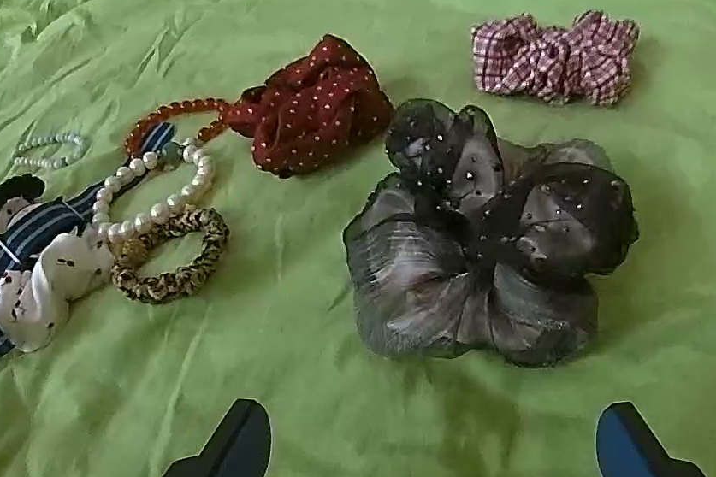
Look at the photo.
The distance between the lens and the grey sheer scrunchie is 6.2 in.
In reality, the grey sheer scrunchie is 3.1 in wide.
